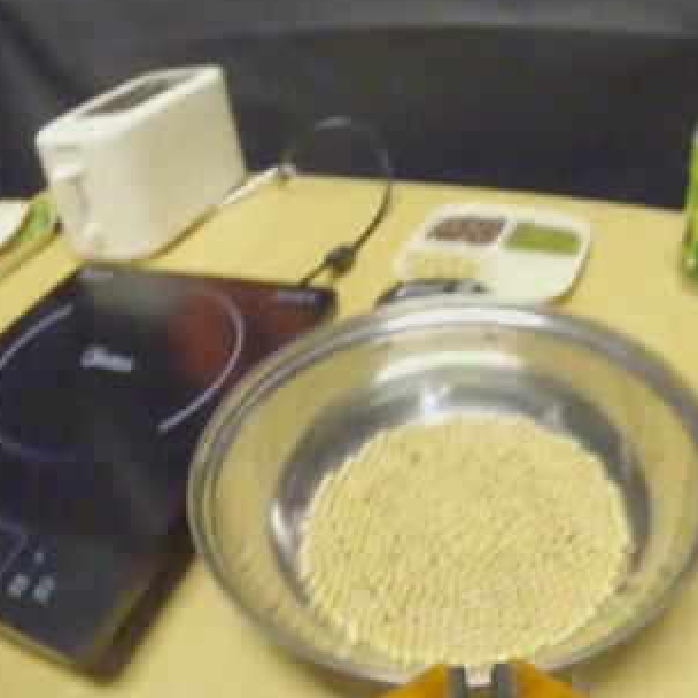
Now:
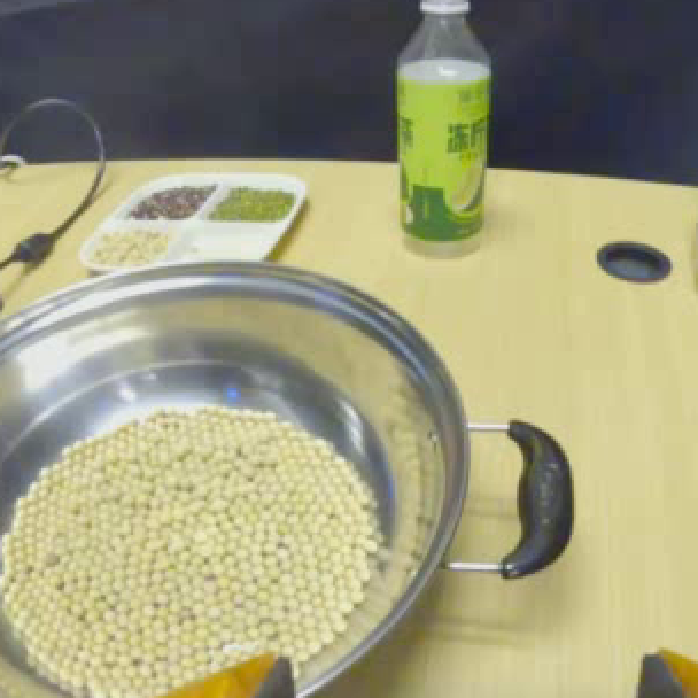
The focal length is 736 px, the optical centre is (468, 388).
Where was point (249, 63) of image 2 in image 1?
[519, 104]
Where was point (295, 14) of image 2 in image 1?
[565, 64]
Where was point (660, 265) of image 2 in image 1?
out of view
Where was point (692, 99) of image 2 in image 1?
out of view
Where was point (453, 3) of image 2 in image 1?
out of view
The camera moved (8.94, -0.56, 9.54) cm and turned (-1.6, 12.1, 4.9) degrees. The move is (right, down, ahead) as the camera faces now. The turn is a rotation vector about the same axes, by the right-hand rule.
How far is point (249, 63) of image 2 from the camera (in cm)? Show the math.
In image 1: (519, 104)
Lens distortion: too large to triangulate
Depth ~ 67.9 cm
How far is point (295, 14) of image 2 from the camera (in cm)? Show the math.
In image 1: (565, 64)
Lens distortion: too large to triangulate
Depth ~ 64.2 cm
